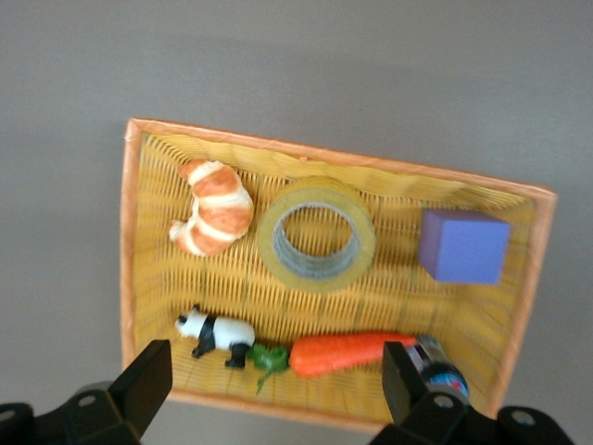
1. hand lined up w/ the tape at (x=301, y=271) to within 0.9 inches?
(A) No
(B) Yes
(B)
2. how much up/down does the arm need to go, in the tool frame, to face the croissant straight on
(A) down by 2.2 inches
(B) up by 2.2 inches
(B)
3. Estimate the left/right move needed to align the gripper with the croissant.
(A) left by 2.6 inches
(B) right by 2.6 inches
(A)
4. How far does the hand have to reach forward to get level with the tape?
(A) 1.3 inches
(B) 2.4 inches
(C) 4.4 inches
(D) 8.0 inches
(D)
